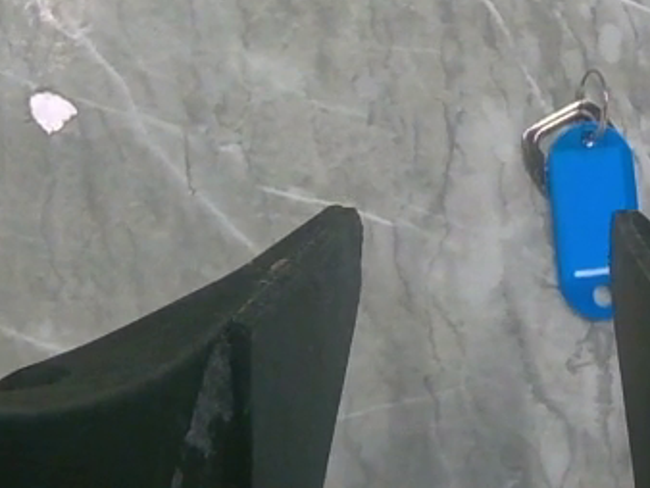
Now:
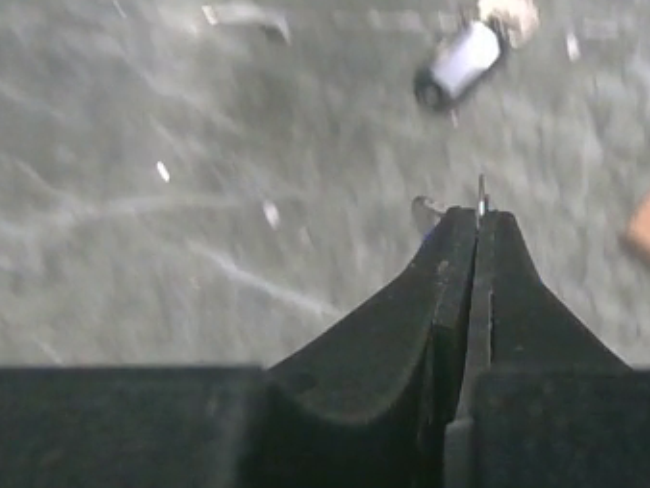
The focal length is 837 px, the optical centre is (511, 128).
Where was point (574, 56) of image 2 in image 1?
out of view
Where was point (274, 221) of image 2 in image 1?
out of view
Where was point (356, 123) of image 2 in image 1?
out of view
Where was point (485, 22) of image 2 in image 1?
out of view
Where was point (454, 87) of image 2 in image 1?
out of view
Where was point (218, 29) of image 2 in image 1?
out of view
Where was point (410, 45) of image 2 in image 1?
out of view
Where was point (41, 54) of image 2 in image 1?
out of view
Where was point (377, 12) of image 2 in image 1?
out of view
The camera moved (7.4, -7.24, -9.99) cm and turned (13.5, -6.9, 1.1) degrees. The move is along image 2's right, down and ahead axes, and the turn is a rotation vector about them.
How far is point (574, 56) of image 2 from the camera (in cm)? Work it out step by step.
Same point in image 1: out of view, so can't triangulate
Depth ≈ 36.1 cm
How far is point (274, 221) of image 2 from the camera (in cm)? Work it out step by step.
Same point in image 1: out of view, so can't triangulate
Depth ≈ 32.5 cm
